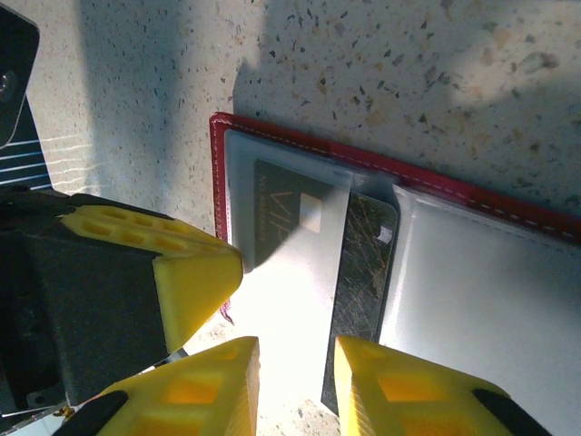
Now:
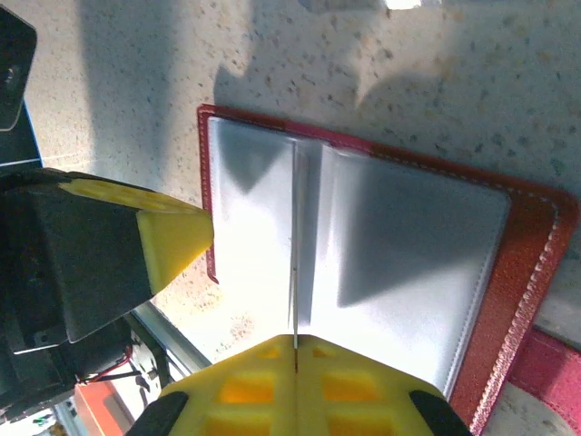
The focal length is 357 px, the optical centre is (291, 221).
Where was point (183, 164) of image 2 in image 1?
[196, 175]
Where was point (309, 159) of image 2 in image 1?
[382, 206]
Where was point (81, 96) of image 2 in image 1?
[78, 79]
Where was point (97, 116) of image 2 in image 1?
[96, 104]
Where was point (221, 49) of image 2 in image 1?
[253, 34]
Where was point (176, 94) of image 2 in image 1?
[190, 89]
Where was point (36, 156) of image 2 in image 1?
[35, 138]
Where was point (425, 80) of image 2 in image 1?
out of view
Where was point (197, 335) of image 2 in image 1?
hidden
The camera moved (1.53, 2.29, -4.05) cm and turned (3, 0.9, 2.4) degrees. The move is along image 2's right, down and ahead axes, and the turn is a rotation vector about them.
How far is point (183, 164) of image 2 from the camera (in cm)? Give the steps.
Same point in image 1: (196, 175)
Lens distortion: small
Without the rotation = (196, 175) rotated by (-3, -0.9, -2.4) degrees = (189, 198)
Disparity in y = 198 - 164 = 34 px
Pixels from centre = 198 - 221 = -23 px
Depth = (focal length * move down - pixels from centre * move ahead) / disparity = (357 * 2.29 - (-23) * (-4.05)) / 34 = (817.53 - 93.15) / 34 = 724.38 / 34 = 21.3 cm
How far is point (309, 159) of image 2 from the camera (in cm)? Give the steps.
Same point in image 1: (382, 206)
Lens distortion: small
Without the rotation = (382, 206) rotated by (-3, -0.9, -2.4) degrees = (376, 221)
Disparity in x = 376 - 309 = 67 px
Pixels from centre = 376 - 291 = 85 px
Depth = (focal length * move right - pixels from centre * move ahead) / disparity = (357 * 1.53 - 85 * (-4.05)) / 67 = (546.21 - (-344.25)) / 67 = 890.46 / 67 = 13.3 cm
